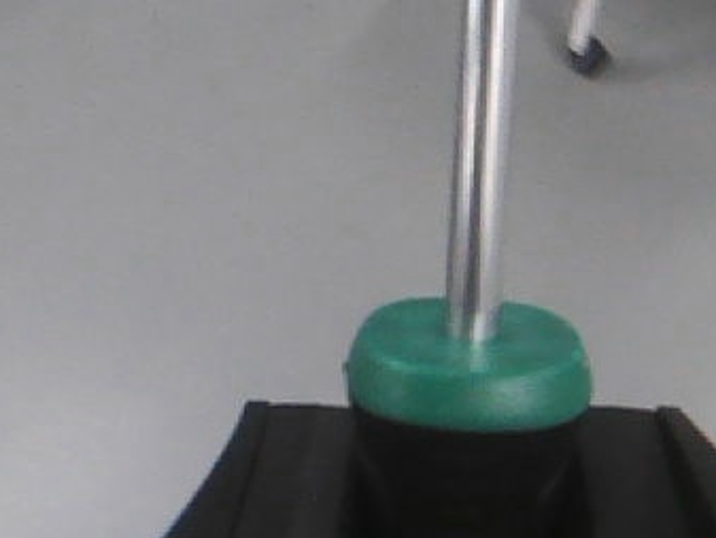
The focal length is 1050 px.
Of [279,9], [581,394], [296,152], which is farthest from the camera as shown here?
[279,9]

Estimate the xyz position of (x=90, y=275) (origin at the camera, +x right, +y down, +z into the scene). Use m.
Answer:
(-0.333, 0.006, 1.376)

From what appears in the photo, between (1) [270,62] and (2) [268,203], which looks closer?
(2) [268,203]

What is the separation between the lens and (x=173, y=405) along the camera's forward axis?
1.280 m

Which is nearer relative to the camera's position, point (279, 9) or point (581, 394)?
point (581, 394)

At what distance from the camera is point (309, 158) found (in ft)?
4.769

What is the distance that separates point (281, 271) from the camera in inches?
53.70

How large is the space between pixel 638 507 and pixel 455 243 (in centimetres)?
3.1

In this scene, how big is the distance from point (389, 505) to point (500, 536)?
11 millimetres

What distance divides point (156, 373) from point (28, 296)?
7.84 inches

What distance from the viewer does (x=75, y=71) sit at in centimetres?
155.4

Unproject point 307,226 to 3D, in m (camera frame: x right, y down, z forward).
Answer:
(-0.066, -0.056, 1.397)

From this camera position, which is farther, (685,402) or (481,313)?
(685,402)

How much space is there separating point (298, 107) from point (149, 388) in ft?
1.482

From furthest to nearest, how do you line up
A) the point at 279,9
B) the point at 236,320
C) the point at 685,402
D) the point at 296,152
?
1. the point at 279,9
2. the point at 296,152
3. the point at 236,320
4. the point at 685,402

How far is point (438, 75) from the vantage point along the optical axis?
1.514 m

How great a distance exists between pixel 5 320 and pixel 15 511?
9.56 inches

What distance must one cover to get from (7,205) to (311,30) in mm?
490

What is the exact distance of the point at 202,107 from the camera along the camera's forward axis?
150.9 centimetres

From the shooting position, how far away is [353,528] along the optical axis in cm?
10.2

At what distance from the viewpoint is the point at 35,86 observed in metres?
1.540

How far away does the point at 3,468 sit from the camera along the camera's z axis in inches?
49.38

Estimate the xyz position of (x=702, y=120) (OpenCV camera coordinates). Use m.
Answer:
(0.488, -0.211, 1.450)
